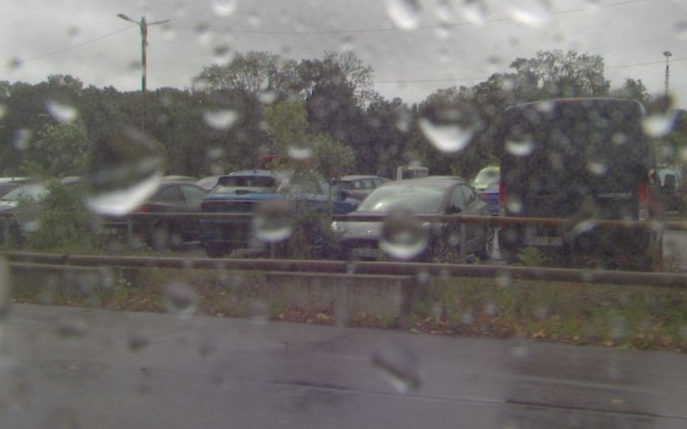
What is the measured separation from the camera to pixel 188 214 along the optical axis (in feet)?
39.6

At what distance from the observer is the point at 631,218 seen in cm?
961

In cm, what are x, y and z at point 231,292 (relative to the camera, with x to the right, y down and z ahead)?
(-119, 80, 803)

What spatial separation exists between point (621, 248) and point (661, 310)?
2557 mm

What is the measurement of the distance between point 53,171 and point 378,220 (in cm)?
599

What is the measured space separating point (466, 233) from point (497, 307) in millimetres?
2874

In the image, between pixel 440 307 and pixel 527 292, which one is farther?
pixel 527 292

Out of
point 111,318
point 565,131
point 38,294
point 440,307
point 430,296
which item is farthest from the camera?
point 565,131

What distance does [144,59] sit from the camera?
33588mm

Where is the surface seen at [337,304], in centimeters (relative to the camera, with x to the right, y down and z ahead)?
(-6, 87, 760)

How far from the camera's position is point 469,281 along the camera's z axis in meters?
7.82

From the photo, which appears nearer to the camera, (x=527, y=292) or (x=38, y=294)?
(x=527, y=292)

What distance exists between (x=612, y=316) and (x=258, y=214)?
20.3 ft

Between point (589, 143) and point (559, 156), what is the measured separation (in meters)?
0.42

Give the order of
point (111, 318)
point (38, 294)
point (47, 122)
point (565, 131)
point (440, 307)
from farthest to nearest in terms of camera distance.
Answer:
1. point (47, 122)
2. point (565, 131)
3. point (38, 294)
4. point (111, 318)
5. point (440, 307)

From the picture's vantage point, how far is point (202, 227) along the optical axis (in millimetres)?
13061

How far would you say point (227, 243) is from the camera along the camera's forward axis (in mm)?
12745

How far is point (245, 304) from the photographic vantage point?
7864 mm

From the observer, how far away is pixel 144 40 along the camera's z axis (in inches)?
1321

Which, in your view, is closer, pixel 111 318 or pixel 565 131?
pixel 111 318

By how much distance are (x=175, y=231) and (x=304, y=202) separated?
18.0 ft

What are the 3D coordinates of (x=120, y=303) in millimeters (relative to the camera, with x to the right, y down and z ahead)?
(-2493, 951, 8435)

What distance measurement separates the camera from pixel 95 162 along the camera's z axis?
13339 mm
